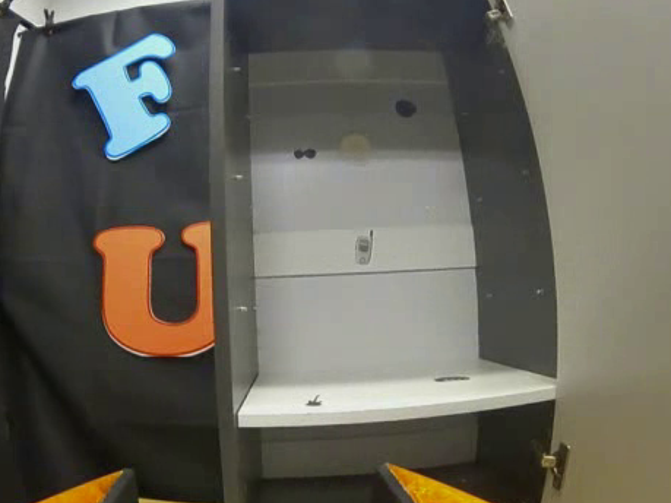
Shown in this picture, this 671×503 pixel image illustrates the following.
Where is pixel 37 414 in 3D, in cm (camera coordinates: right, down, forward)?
(-62.7, 39.8, 79.4)

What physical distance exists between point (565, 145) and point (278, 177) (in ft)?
1.394

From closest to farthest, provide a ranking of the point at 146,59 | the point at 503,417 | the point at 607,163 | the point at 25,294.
the point at 607,163 → the point at 503,417 → the point at 25,294 → the point at 146,59

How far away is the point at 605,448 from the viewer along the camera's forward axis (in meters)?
0.332

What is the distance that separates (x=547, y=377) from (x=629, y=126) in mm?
316

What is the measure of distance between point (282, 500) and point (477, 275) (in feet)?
1.536

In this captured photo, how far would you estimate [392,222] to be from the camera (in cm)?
70.4

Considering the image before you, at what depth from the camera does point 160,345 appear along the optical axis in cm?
83.0

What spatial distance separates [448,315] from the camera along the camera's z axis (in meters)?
0.699

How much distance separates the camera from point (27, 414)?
787 mm

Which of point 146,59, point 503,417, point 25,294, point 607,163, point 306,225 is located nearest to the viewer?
point 607,163

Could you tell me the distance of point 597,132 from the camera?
1.172 ft

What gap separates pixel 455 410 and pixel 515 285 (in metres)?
0.233

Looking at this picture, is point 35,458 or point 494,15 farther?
point 35,458

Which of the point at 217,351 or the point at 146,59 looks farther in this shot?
the point at 146,59

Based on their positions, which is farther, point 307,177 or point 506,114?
point 307,177

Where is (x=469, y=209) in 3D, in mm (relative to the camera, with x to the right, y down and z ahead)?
(212, -74, 712)

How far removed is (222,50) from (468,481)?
69.5 cm

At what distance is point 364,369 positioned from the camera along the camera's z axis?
0.680 m

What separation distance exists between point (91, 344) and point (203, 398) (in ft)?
0.864

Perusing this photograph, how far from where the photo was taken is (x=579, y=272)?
1.329ft

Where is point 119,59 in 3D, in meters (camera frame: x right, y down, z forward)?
(-0.485, -0.518, 0.920)

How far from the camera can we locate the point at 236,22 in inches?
22.30
